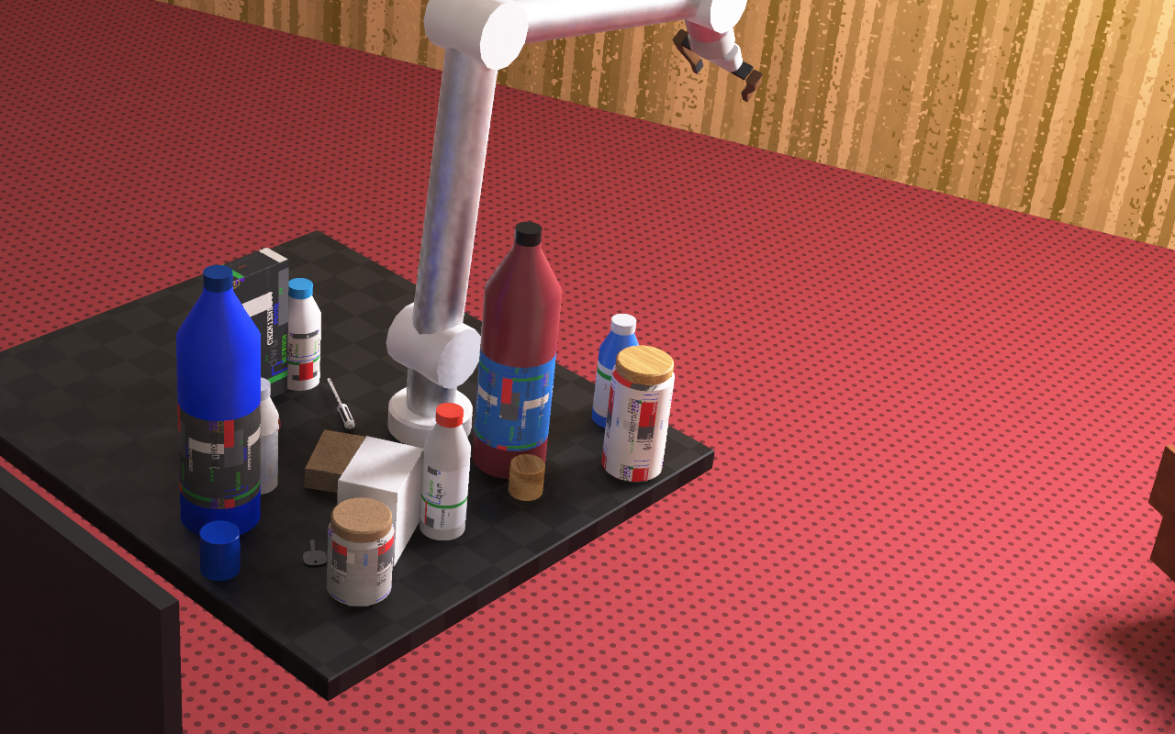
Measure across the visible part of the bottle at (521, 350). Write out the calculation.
True size ≈ 8.6 cm
Opposite edges: (480, 347), (556, 353)
Size in the image = √((556 − 480)² + (353 − 347)²) = 76 px
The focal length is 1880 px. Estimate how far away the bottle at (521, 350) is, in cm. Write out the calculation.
Depth = focal length × true size ÷ size in the image = 1880 × 8.6 ÷ 76 = 212.7 cm
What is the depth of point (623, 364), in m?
2.168
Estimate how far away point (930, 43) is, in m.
4.668
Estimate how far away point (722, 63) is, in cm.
240.3
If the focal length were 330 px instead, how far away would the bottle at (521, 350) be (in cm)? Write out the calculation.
Depth = focal length × true size ÷ size in the image = 330 × 8.6 ÷ 76 = 37.3 cm
